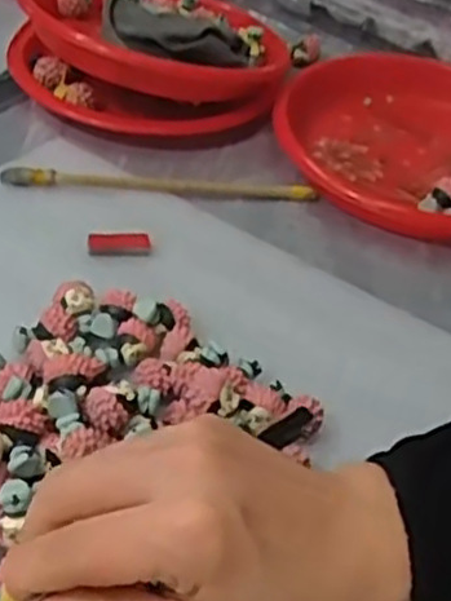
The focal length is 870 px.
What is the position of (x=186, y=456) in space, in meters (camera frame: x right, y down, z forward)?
(-0.012, 0.046, 0.256)

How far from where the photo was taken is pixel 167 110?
21.40 inches

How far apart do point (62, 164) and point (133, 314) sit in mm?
148

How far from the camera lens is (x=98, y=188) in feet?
1.620

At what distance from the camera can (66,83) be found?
557 millimetres

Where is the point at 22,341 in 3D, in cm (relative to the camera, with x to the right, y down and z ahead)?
(-9.4, 1.9, 39.6)

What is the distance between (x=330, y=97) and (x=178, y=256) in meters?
0.199

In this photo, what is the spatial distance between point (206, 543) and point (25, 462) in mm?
121

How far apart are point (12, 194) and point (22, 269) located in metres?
0.058

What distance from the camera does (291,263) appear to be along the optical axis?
1.572 ft

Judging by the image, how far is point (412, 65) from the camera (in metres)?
0.617

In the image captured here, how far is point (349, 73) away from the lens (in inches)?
23.99

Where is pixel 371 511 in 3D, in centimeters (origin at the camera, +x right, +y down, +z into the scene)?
(4.6, 6.7, 28.2)

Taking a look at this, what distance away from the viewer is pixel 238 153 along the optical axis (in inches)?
21.69

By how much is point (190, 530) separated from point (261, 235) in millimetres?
273

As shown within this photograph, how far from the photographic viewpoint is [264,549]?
24.7cm

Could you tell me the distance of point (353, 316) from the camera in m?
0.459
